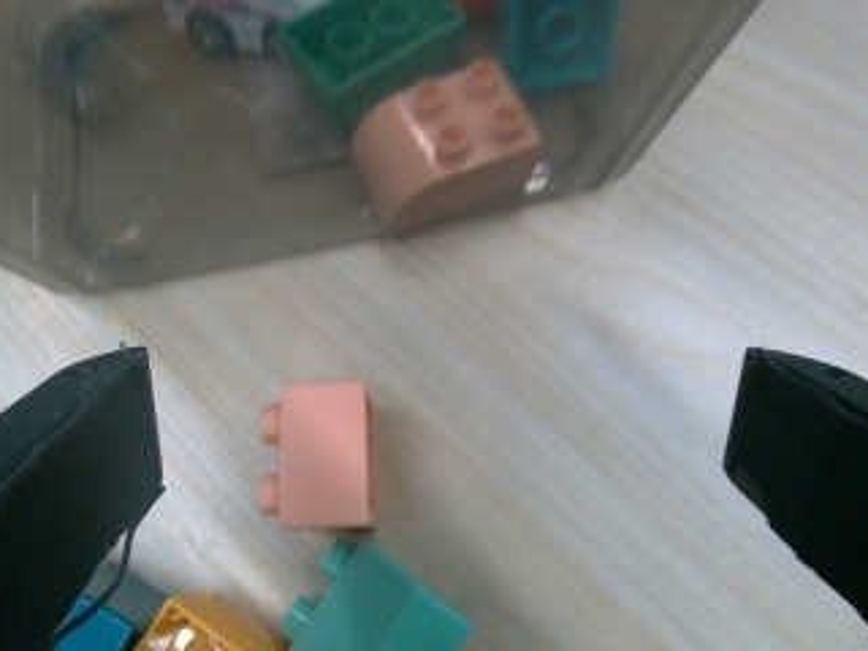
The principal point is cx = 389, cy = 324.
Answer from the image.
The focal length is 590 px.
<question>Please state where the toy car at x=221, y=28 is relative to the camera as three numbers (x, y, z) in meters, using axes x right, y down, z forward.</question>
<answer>-0.027, -0.047, 0.093</answer>
